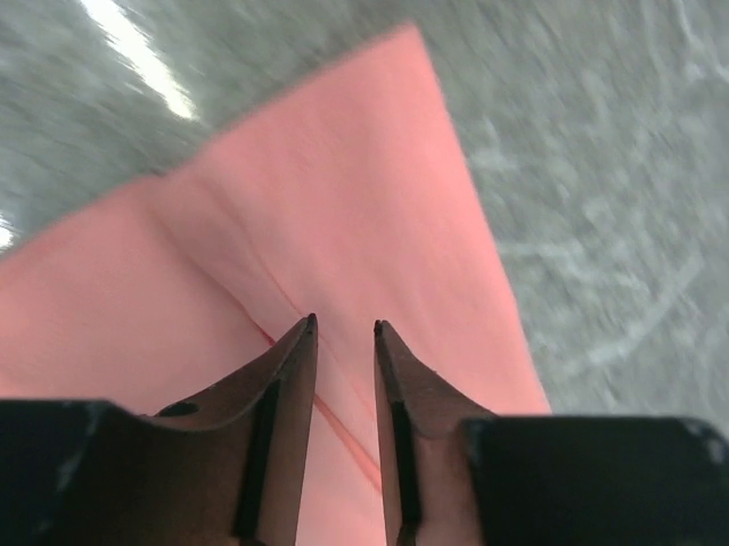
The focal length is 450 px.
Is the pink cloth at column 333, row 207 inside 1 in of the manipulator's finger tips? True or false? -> false
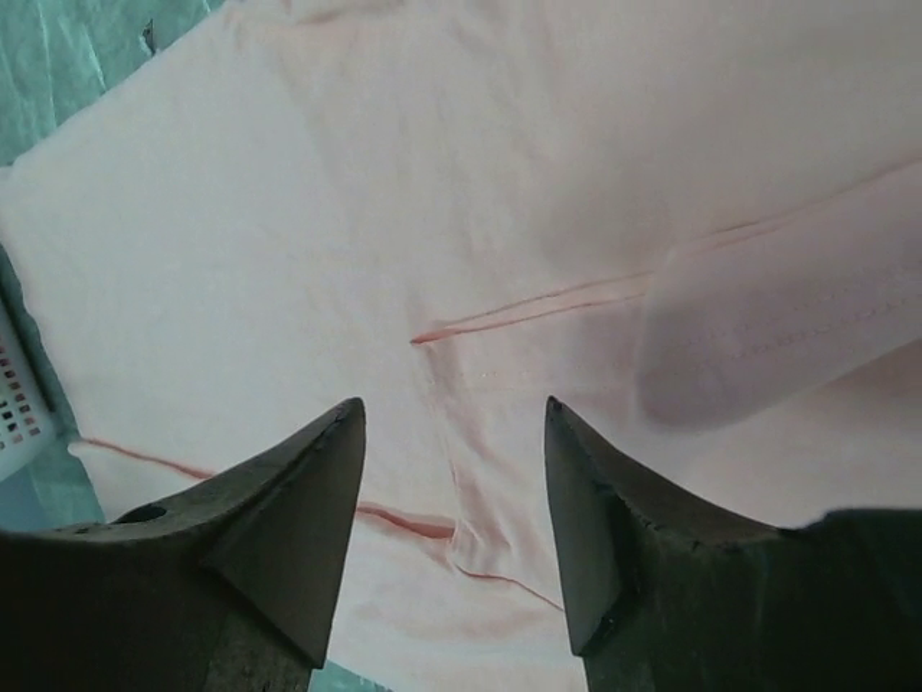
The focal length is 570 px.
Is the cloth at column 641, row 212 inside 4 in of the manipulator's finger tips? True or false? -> true
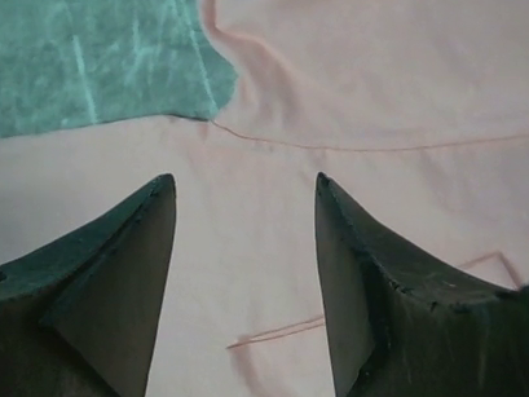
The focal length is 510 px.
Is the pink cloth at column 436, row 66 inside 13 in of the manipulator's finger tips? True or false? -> true
